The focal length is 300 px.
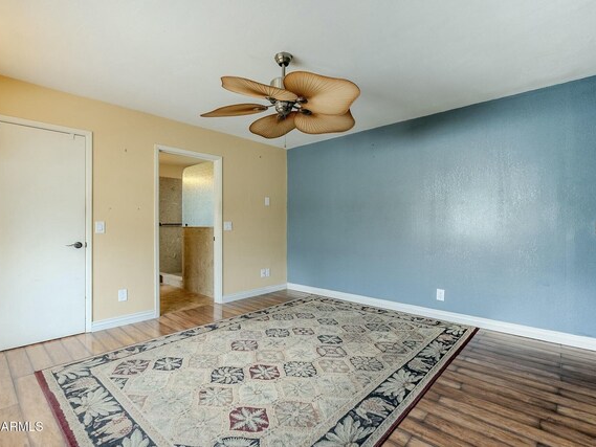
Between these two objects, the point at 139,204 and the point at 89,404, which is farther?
the point at 139,204

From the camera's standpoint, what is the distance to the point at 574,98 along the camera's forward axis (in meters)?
2.68

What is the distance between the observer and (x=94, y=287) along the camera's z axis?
3140mm

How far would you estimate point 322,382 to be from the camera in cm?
209

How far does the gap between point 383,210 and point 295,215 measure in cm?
160

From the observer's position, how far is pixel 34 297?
282 centimetres

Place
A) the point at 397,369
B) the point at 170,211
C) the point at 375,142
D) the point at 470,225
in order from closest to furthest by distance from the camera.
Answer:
the point at 397,369 → the point at 470,225 → the point at 375,142 → the point at 170,211

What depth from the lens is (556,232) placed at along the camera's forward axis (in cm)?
277

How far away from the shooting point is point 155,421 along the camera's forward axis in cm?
168

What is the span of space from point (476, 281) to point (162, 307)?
3.89 m

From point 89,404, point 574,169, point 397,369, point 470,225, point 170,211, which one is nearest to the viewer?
point 89,404

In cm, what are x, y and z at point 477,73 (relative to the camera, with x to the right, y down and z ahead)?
(155, -130, 257)

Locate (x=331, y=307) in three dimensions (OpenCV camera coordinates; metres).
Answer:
(0.45, 1.12, 3.96)

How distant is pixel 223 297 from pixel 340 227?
197 centimetres

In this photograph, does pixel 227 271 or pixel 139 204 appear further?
pixel 227 271

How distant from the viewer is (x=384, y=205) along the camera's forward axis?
398 cm

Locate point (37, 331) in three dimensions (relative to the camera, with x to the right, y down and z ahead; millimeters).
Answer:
(-2443, 1012, 2839)

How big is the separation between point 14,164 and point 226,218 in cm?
226

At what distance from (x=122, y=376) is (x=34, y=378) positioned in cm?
63

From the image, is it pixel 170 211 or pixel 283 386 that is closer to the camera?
pixel 283 386

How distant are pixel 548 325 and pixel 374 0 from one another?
3.17 meters

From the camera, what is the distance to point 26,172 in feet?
9.09

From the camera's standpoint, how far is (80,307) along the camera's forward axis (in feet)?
10.1
